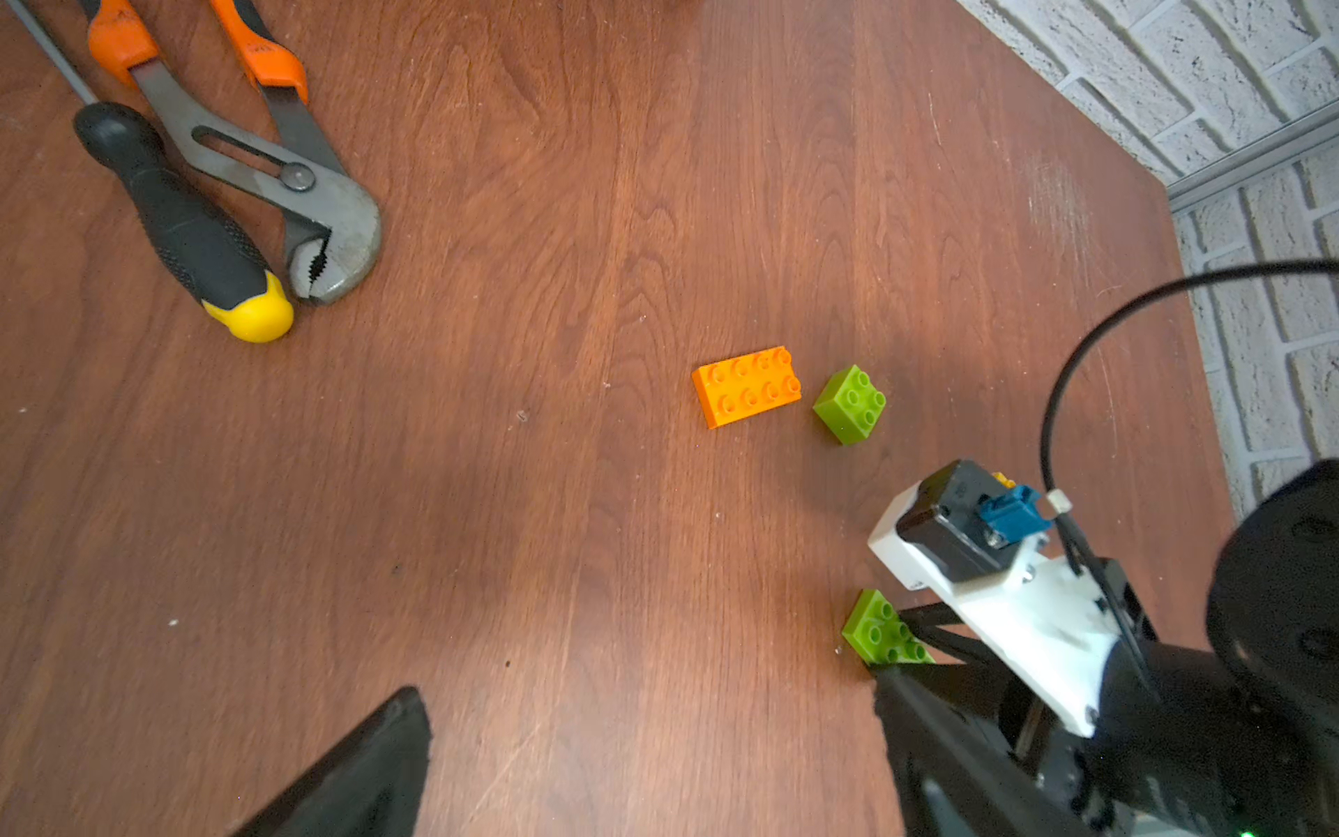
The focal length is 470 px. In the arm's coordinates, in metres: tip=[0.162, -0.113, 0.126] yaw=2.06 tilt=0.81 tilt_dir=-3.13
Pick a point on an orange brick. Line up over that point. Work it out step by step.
Orange brick: pixel (746, 385)
Spot straight below the gripper: (536, 618)
Offset right in the picture ~ 0.112 m
Offset up in the picture ~ 0.113 m
Picture right, in the arm's axes = (cos(yaw), sin(yaw)) = (cos(2.06), sin(2.06)) = (-0.470, 0.883)
Picture up, in the arm's axes = (-sin(yaw), cos(yaw)) = (-0.883, -0.470)
Move = offset right * picture right + offset up * picture up = 0.112 * (-0.470, 0.883) + 0.113 * (-0.883, -0.470) = (-0.152, 0.046) m
New position = tip + move = (0.162, -0.113) + (-0.152, 0.046) = (0.010, -0.067) m
Length of the move = sqrt((-0.152)**2 + 0.046**2) = 0.159 m
Lined up before moving (within 0.02 m)? 0.159 >= 0.02, so no
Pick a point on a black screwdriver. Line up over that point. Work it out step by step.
Black screwdriver: pixel (206, 251)
Spot straight below the gripper: (536, 618)
Offset right in the picture ~ -0.124 m
Offset up in the picture ~ 0.123 m
Picture right, in the arm's axes = (cos(yaw), sin(yaw)) = (cos(2.06), sin(2.06)) = (-0.470, 0.883)
Picture up, in the arm's axes = (-sin(yaw), cos(yaw)) = (-0.883, -0.470)
Move = offset right * picture right + offset up * picture up = -0.124 * (-0.470, 0.883) + 0.123 * (-0.883, -0.470) = (-0.050, -0.167) m
New position = tip + move = (0.162, -0.113) + (-0.050, -0.167) = (0.112, -0.280) m
Length of the move = sqrt((-0.050)**2 + (-0.167)**2) = 0.174 m
Lined up before moving (within 0.02 m)? 0.174 >= 0.02, so no
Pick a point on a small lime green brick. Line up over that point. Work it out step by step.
Small lime green brick: pixel (848, 405)
Spot straight below the gripper: (536, 618)
Offset right in the picture ~ 0.178 m
Offset up in the picture ~ 0.106 m
Picture right, in the arm's axes = (cos(yaw), sin(yaw)) = (cos(2.06), sin(2.06)) = (-0.470, 0.883)
Picture up, in the arm's axes = (-sin(yaw), cos(yaw)) = (-0.883, -0.470)
Move = offset right * picture right + offset up * picture up = 0.178 * (-0.470, 0.883) + 0.106 * (-0.883, -0.470) = (-0.177, 0.107) m
New position = tip + move = (0.162, -0.113) + (-0.177, 0.107) = (-0.015, -0.006) m
Length of the move = sqrt((-0.177)**2 + 0.107**2) = 0.207 m
Lined up before moving (within 0.02 m)? 0.207 >= 0.02, so no
